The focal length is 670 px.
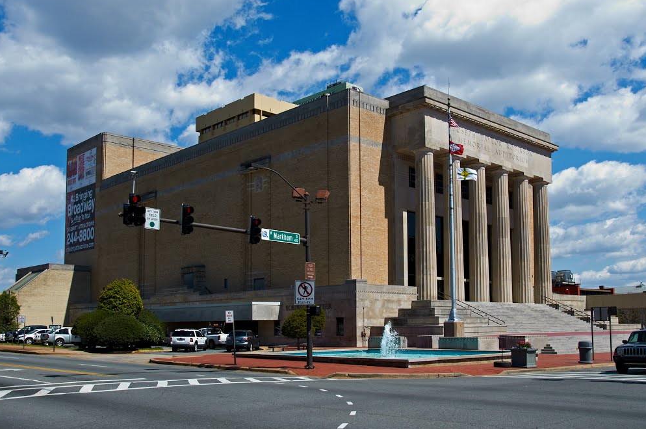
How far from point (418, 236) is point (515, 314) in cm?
1047

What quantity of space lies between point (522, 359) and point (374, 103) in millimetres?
30033

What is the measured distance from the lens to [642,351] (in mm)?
23936

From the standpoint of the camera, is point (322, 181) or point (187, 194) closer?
point (322, 181)

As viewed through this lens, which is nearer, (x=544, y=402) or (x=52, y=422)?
(x=52, y=422)

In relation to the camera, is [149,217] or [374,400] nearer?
[374,400]

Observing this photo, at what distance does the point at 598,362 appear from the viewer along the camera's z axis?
3155 centimetres

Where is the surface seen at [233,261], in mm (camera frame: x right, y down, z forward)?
(-8322, 4387, 62747)

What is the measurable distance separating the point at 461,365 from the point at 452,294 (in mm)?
15557

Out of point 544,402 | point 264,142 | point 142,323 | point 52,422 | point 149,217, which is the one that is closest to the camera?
point 52,422

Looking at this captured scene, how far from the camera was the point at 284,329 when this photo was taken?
42.8m

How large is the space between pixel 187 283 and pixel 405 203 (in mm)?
25425

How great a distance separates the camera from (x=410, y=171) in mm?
56069

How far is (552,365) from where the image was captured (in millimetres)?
29518

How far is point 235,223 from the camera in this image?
6272 centimetres

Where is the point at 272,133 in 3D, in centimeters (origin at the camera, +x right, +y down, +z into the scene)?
(-446, -717, 5968)

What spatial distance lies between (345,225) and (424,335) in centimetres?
1105

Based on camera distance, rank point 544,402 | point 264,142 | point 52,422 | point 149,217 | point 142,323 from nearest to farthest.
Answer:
point 52,422
point 544,402
point 149,217
point 142,323
point 264,142

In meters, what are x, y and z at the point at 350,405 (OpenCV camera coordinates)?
(0.62, 4.30, 15.11)

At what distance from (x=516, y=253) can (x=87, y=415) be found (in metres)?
53.6

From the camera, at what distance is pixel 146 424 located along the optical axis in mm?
12415

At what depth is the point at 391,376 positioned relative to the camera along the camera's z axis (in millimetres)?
24485

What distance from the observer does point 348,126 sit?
171ft
